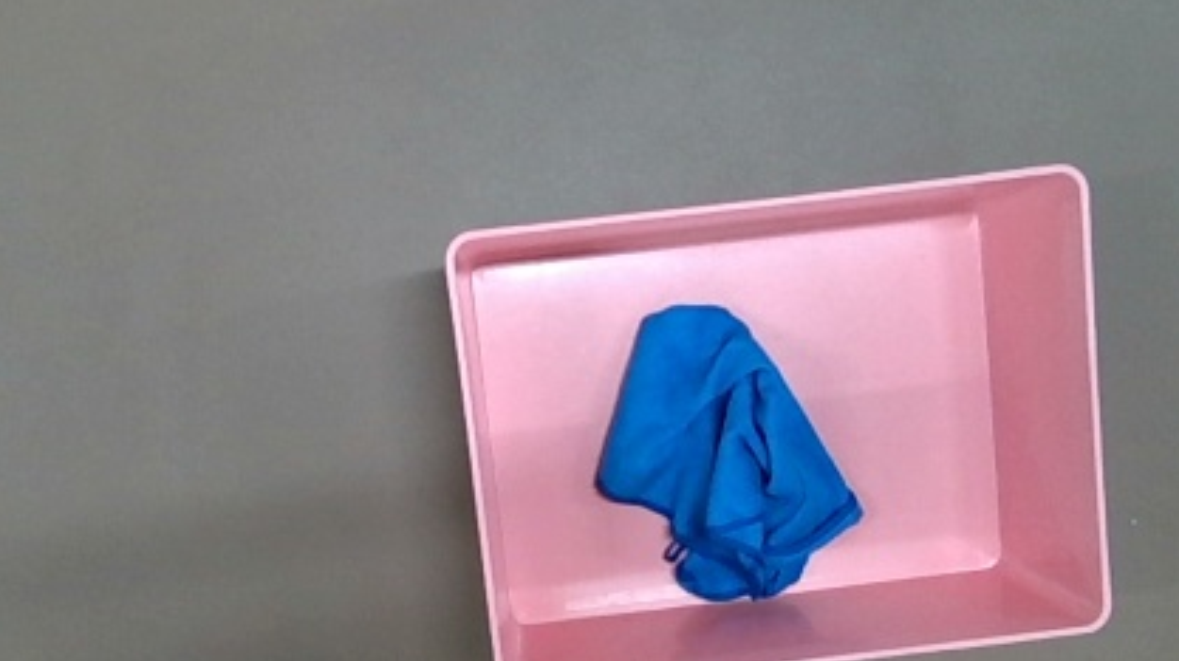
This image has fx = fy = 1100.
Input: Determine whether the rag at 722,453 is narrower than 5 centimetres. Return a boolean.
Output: false
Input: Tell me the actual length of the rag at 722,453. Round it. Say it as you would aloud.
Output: fifteen centimetres
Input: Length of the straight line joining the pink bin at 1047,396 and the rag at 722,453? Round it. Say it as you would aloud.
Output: eighteen centimetres
